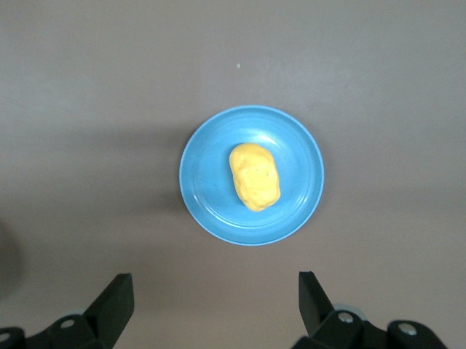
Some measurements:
(1) What left-right and up-down translation of the end effector aligns it with the yellow potato, leaving depth alone? Use a full sentence.
Solution: Relative to where the gripper currently aims, the yellow potato lies 40 millimeters right and 32 millimeters up.
(2) My fingers vs the light-blue plate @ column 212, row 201: how far apart, left to right? Use a full sentence.
Solution: The left/right displacement of the light-blue plate relative to the tool tip is 18 millimeters left.
(3) How much approach distance remains between the fingertips and the yellow potato? Use a full sentence.
Solution: For the fingertips to be even with the yellow potato, the arm must advance 192 millimeters.
